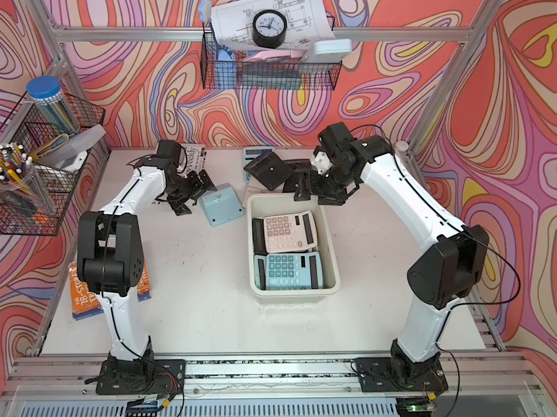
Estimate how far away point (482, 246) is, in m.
0.481
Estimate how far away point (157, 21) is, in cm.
90.4
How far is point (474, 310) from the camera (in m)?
0.873
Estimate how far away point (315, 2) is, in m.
0.840
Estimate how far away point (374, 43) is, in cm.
96.7
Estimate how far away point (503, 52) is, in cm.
82.6
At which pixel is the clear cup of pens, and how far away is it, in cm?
(9, 171), 57.1 cm
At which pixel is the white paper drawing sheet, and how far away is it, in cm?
(294, 17), 84.6 cm
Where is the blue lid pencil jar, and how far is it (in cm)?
(46, 91), 70.3 cm
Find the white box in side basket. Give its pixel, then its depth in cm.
(70, 156), 73.6 cm
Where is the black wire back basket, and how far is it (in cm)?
(221, 69), 80.9 cm
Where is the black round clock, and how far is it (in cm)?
(269, 26), 80.1 cm
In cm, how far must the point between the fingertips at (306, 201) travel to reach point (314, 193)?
11.0
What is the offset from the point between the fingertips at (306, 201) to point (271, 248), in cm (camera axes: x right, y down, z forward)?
-8.8, 13.4, 5.8
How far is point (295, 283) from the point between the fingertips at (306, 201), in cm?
21.2
